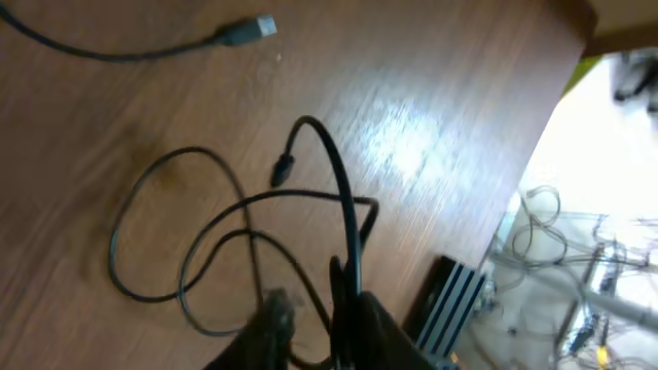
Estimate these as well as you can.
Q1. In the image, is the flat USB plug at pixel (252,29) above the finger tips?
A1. Yes.

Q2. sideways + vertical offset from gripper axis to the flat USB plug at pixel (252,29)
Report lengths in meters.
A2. The gripper should go 0.058 m left and 0.073 m up.

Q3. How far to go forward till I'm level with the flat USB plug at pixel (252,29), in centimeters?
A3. I'd say 21.0 cm.

